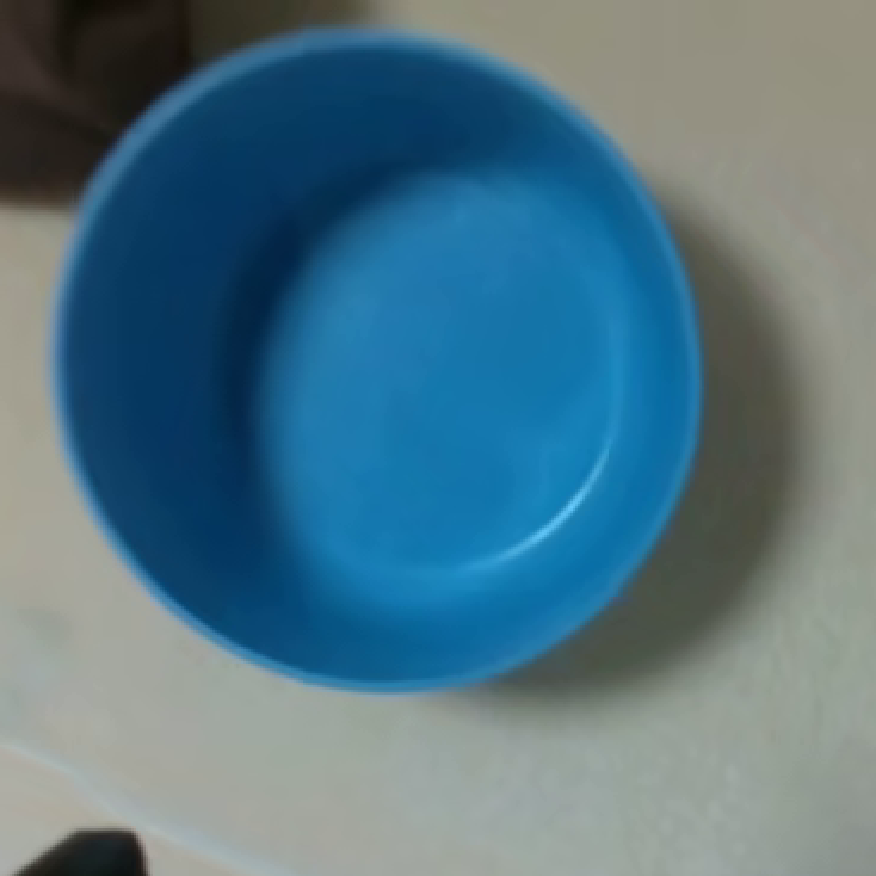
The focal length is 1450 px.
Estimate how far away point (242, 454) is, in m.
0.30
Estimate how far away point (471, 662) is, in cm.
27.4
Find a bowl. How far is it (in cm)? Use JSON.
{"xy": [378, 328], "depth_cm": 30.2}
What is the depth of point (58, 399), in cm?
25.7
